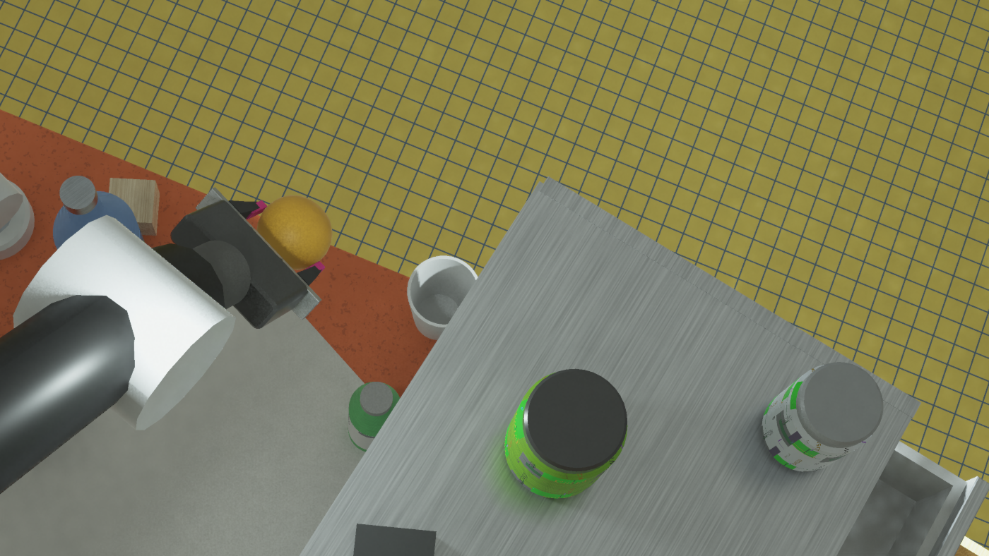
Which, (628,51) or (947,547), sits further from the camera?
(628,51)

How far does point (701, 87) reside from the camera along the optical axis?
2872 mm

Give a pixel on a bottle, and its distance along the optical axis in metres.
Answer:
[369, 412], 1.619 metres

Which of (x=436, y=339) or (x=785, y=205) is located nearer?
(x=436, y=339)

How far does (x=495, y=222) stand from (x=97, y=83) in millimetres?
664

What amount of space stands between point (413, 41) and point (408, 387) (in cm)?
165.4

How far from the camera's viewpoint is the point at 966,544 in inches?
56.48

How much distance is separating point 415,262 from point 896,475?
146.1cm

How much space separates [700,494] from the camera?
1.261 meters

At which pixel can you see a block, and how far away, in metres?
(139, 201), 1.773 metres

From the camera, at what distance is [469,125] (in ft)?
9.254

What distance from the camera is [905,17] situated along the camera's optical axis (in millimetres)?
2936

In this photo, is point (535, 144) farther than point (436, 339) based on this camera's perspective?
Yes

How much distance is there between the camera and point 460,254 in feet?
9.069

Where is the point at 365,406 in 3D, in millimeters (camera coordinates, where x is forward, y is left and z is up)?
(1619, 118, -117)

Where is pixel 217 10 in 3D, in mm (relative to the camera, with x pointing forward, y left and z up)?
(2834, 445, 429)

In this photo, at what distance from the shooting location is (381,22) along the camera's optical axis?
2853 mm

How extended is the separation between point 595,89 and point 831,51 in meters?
0.401

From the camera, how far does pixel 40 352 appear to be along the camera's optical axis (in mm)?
1100
